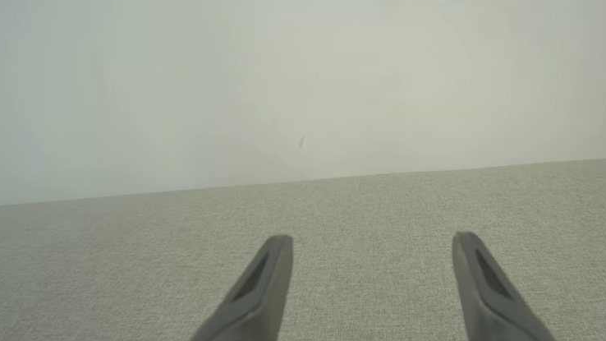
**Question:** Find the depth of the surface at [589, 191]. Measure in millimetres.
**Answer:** 333 mm

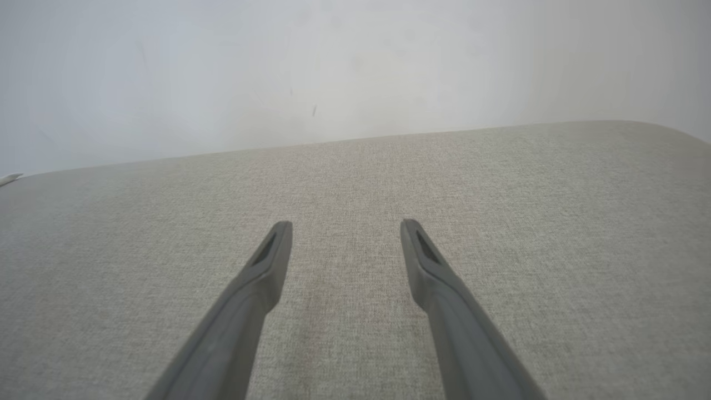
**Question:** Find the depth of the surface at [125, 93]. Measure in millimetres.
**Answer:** 472 mm

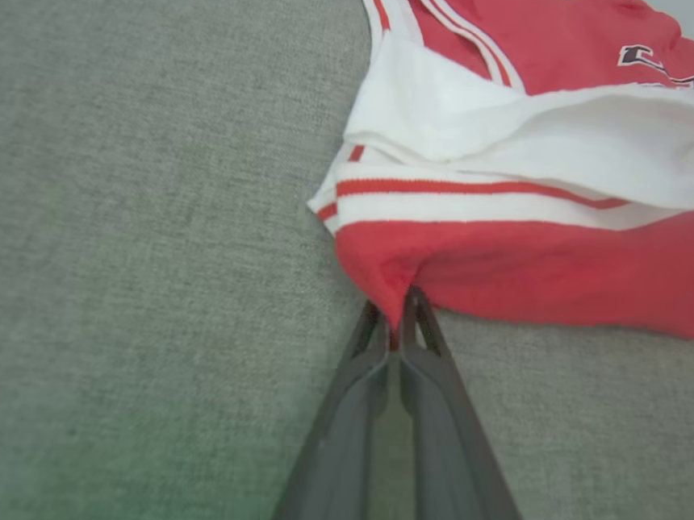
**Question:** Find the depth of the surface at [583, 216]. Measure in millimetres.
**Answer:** 108 mm

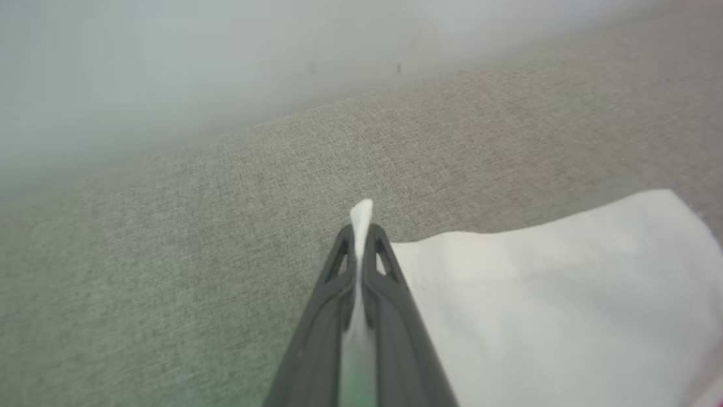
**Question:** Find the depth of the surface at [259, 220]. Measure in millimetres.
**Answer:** 124 mm

